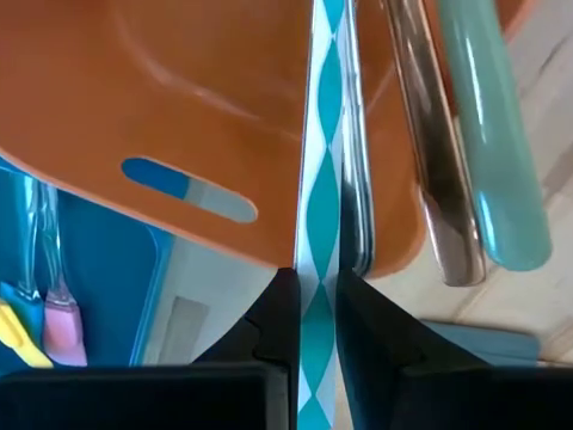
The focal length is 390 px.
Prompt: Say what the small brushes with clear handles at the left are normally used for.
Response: They are normally used for brushing oil, sauce or glaze onto food.

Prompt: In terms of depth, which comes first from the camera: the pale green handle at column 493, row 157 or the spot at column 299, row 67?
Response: the pale green handle at column 493, row 157

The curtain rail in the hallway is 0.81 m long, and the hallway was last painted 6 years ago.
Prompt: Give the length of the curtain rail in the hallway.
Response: 0.81 m

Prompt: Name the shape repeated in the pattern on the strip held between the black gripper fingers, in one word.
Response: Diamonds

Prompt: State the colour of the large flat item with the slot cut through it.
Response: The large slotted item is orange-brown.

